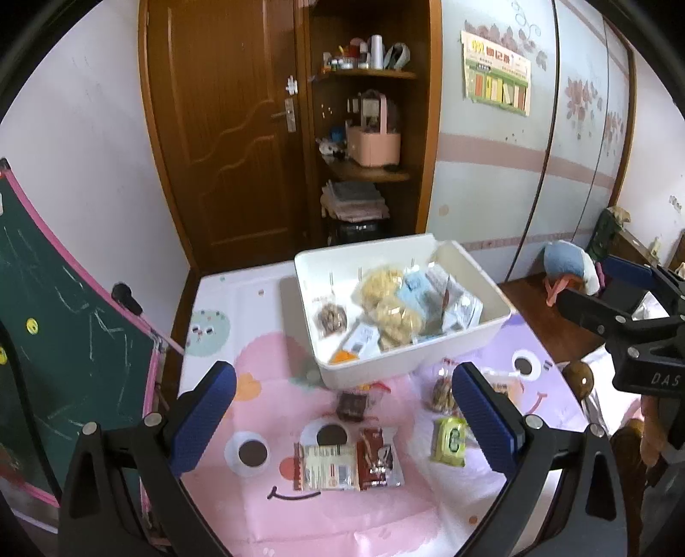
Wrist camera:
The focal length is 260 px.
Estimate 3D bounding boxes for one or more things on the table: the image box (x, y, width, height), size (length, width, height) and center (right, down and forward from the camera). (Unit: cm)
red snack packet: [357, 428, 37, 62], [8.0, 4.3, 2.3], [4.1, 22.6, 27.3] cm

